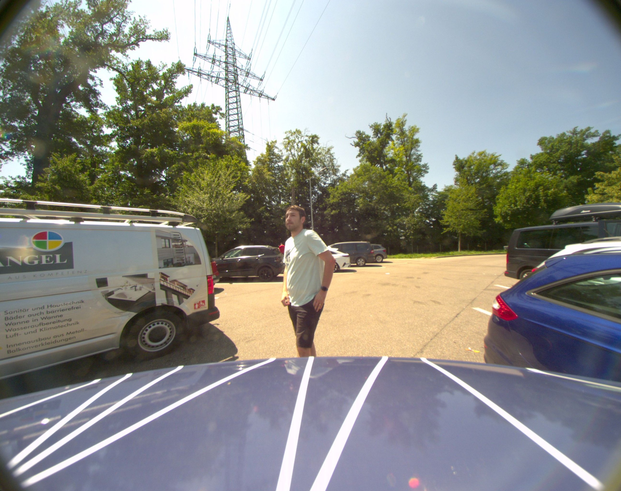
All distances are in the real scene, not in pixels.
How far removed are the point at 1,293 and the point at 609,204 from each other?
25.9 meters

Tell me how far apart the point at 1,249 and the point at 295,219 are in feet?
77.8

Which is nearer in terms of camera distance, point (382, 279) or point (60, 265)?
point (60, 265)

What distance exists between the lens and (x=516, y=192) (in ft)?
82.1

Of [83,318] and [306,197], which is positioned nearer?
[83,318]

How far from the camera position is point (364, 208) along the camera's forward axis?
2554 centimetres

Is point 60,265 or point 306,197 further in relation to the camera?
point 306,197

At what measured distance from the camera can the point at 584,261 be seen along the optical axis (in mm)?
3321

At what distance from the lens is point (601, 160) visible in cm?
4363

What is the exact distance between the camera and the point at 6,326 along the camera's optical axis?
2.16 m

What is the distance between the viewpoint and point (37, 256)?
2.39 m

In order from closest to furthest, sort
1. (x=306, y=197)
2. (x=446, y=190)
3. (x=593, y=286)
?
(x=593, y=286)
(x=306, y=197)
(x=446, y=190)

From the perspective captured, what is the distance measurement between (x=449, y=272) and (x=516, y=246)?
476cm

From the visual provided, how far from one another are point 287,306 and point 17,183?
29.3m

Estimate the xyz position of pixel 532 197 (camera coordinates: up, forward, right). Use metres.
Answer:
(5.47, 23.91, 24.22)

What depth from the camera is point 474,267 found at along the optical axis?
43.7ft

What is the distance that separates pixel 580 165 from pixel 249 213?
6711 cm

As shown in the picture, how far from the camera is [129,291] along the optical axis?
2.84 metres

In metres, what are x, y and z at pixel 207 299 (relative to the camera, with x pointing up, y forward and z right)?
(-0.86, 3.60, -1.73)

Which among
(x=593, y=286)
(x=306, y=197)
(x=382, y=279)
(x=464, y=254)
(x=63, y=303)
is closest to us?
(x=593, y=286)

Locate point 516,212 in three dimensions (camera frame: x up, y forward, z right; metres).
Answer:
(3.98, 24.77, 23.25)

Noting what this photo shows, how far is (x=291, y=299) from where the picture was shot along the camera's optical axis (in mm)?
2026

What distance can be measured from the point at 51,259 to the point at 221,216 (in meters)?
14.1
